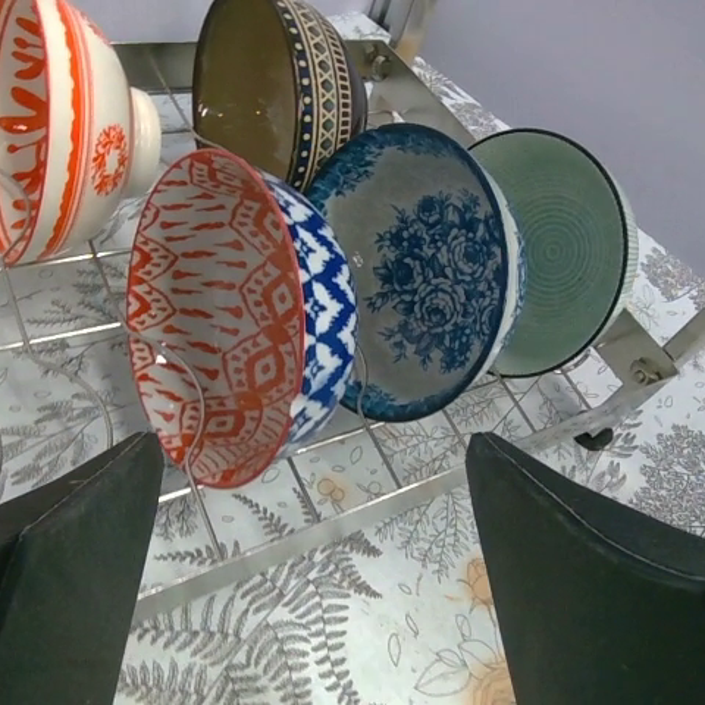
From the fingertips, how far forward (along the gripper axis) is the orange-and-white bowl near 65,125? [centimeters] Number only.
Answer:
12.4
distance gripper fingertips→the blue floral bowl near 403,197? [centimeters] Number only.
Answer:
16.7
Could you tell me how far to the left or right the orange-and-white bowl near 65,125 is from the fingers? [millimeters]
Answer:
90 left
